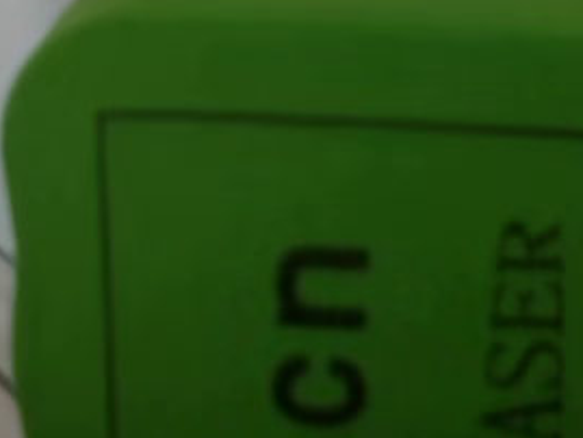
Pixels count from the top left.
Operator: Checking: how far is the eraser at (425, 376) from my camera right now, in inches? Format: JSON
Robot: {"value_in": 3.4}
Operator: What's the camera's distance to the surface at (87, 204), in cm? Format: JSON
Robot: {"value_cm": 8.4}
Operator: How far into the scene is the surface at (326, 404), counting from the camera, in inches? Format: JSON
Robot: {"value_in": 3.5}
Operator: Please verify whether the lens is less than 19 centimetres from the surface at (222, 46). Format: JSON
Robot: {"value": true}
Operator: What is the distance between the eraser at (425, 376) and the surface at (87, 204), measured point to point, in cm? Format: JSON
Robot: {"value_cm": 2.5}
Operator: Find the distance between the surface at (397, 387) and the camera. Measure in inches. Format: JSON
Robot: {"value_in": 3.4}
